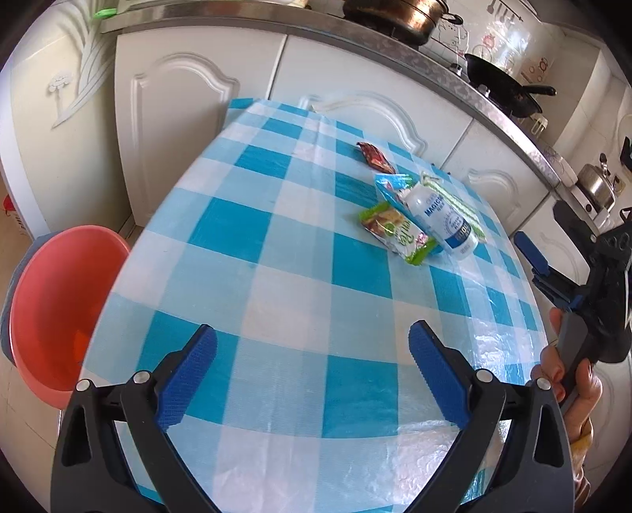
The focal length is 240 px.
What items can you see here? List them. Table, checked tablecloth, snack packets, white bottle, red tub, pans, cabinets, grippers
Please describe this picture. In a kitchen with white cabinets, a gripper with blue pads faces a table with a checked cover and a small pile of packaged items, while a hand holds another gripper at the right.
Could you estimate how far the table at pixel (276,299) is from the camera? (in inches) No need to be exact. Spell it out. Six inches.
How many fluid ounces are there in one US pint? There are 16 US fluid ounces in one US pint.
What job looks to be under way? Someone seems to be using hand-held grippers to pick up or sort the small packaged items on the table.
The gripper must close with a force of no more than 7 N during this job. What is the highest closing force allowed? 7 N
